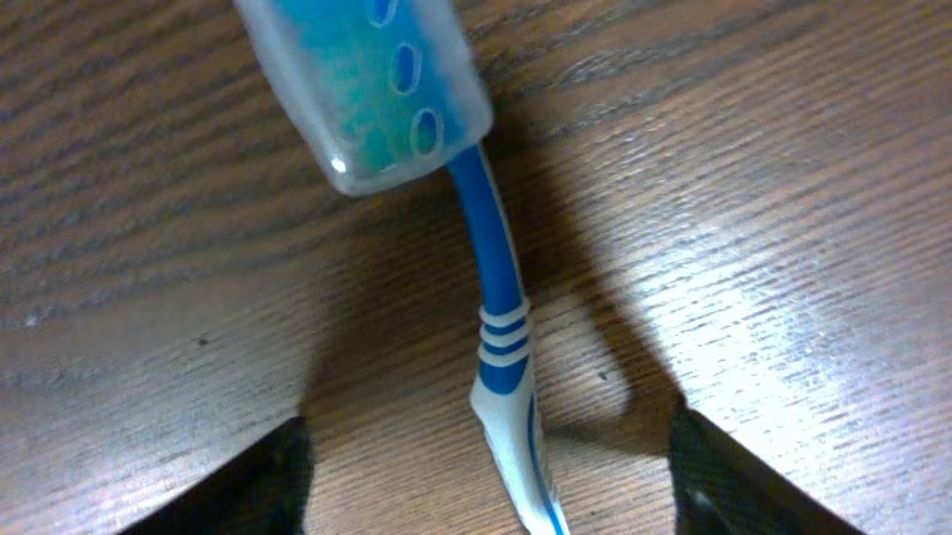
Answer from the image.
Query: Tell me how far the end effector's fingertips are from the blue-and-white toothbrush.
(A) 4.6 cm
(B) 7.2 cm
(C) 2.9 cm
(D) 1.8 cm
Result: B
